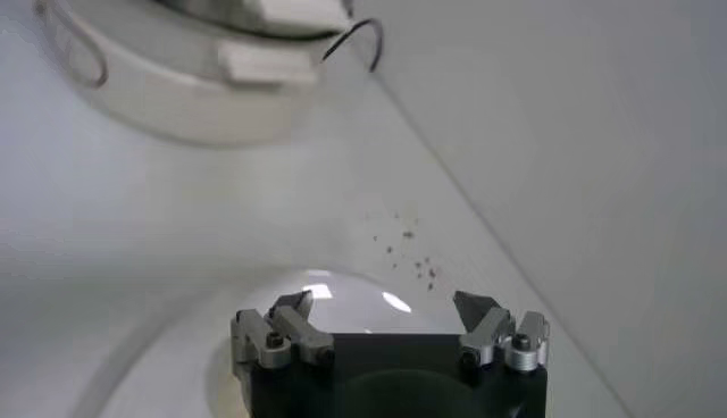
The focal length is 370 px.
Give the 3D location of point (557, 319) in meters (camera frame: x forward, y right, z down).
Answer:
(0.463, 0.237, 0.136)

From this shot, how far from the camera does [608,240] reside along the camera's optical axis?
16.79 inches

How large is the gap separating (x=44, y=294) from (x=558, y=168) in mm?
517

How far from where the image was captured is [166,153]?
345 mm

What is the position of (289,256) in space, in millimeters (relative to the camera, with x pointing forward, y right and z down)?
(346, -73, 42)

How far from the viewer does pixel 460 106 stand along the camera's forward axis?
523 mm

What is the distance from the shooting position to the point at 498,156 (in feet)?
1.65

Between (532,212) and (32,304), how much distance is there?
50.9 centimetres

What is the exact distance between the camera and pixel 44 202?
0.933 ft

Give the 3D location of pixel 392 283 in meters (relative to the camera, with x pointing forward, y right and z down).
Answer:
(0.382, 0.025, 0.075)

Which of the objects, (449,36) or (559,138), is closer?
(559,138)

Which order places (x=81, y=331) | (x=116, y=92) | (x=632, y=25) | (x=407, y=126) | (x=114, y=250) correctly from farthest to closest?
(x=407, y=126) > (x=632, y=25) > (x=116, y=92) > (x=114, y=250) > (x=81, y=331)

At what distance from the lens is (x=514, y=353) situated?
149 mm

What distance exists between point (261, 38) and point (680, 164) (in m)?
0.42

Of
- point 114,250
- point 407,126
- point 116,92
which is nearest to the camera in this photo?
point 114,250

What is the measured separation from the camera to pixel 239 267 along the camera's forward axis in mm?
322

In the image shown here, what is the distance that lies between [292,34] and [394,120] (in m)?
0.20

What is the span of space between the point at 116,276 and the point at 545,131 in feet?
1.56

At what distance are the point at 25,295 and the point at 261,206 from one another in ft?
0.60

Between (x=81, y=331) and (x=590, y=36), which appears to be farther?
(x=590, y=36)

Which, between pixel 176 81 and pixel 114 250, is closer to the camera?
pixel 114 250

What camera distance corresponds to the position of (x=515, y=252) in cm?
48.9

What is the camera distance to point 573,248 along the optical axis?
458 mm
